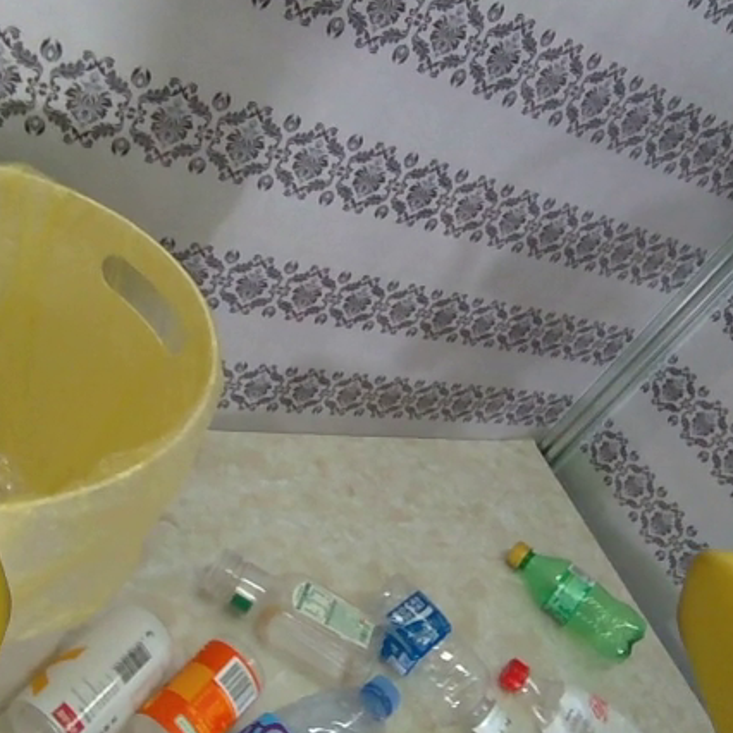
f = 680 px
Estimate the green bottle at (580, 604)'s real width, not how big it looks in the image. -> 2.4 inches
How much distance separates the camera from the green bottle at (580, 604)? -> 29.3 inches
